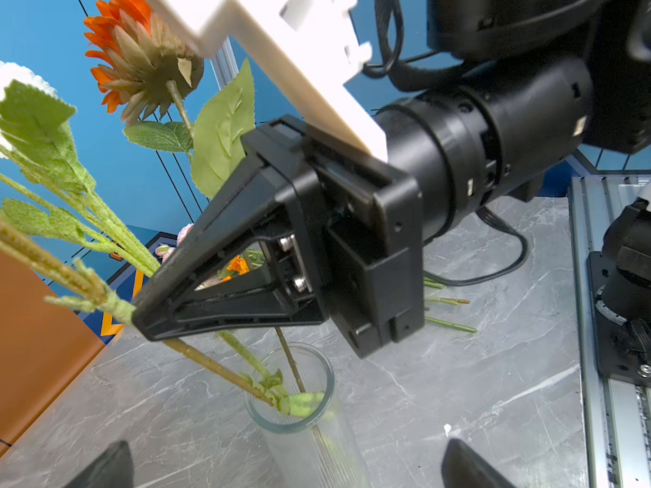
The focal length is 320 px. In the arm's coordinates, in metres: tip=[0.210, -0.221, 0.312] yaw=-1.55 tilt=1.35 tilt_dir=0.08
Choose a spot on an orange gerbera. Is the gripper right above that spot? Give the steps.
Orange gerbera: at (146, 58)
Going straight down, the gripper lands: below the image
Offset right in the image ~ -0.074 m
Offset up in the image ~ 0.217 m
Image right, in the arm's axes = (cos(yaw), sin(yaw)) = (cos(-1.55), sin(-1.55)) = (0.021, -1.000)
Image up, in the arm's axes = (-sin(yaw), cos(yaw)) = (1.000, 0.021)
Move = offset right * image right + offset up * image up = -0.074 * (0.021, -1.000) + 0.217 * (1.000, 0.021) = (0.215, 0.079) m
Target = tip + move = (0.210, -0.221) + (0.215, 0.079) = (0.425, -0.142) m
Length of the move = sqrt(0.215**2 + 0.079**2) = 0.229 m
Lined up (within 0.02 m)? 0.229 >= 0.02, so no
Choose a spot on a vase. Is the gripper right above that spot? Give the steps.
Vase: at (314, 448)
Going straight down, the gripper lands: below the image
Offset right in the image ~ -0.015 m
Offset up in the image ~ 0.061 m
Image right, in the arm's axes = (cos(yaw), sin(yaw)) = (cos(-1.55), sin(-1.55)) = (0.021, -1.000)
Image up, in the arm's axes = (-sin(yaw), cos(yaw)) = (1.000, 0.021)
Move = offset right * image right + offset up * image up = -0.015 * (0.021, -1.000) + 0.061 * (1.000, 0.021) = (0.061, 0.016) m
Target = tip + move = (0.210, -0.221) + (0.061, 0.016) = (0.271, -0.205) m
Length of the move = sqrt(0.061**2 + 0.016**2) = 0.063 m
Lined up (within 0.02 m)? 0.063 >= 0.02, so no
